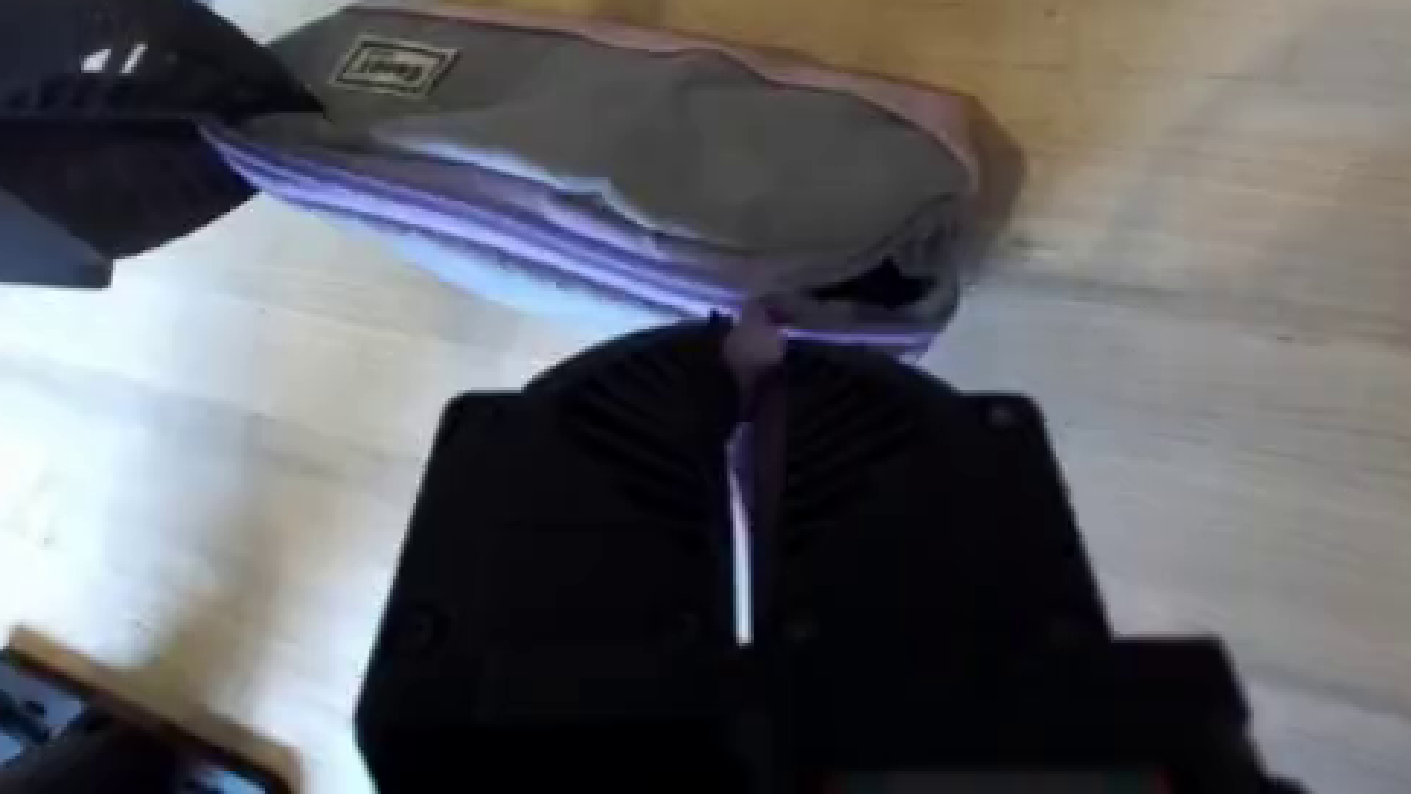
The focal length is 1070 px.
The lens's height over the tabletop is twelve inches.
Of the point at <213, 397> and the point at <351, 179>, the point at <213, 397> is lower.
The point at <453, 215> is four inches above the tabletop.
